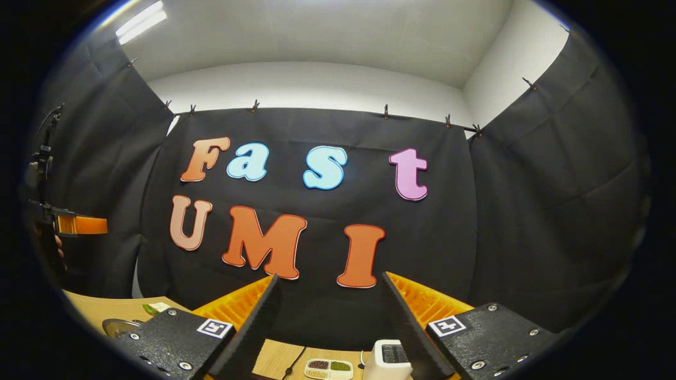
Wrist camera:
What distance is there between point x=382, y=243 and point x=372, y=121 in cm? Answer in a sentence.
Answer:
The vector from point x=382, y=243 to point x=372, y=121 has a length of 54.7 centimeters.
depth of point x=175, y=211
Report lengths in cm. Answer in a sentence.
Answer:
In camera coordinates, point x=175, y=211 has a depth of 76.5 centimeters.
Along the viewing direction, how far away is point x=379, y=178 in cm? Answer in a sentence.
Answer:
The distance between the camera and point x=379, y=178 comes out to 76.0 centimeters.
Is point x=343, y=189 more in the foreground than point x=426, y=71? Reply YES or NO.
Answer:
YES
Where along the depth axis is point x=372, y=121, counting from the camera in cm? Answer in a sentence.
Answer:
The camera depth at point x=372, y=121 is 83.8 centimeters.
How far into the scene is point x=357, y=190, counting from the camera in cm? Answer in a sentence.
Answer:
The picture puts point x=357, y=190 at a depth of 75.0 centimeters.
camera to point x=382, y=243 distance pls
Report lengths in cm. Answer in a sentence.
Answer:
Point x=382, y=243 sits 70.2 centimeters from the camera.
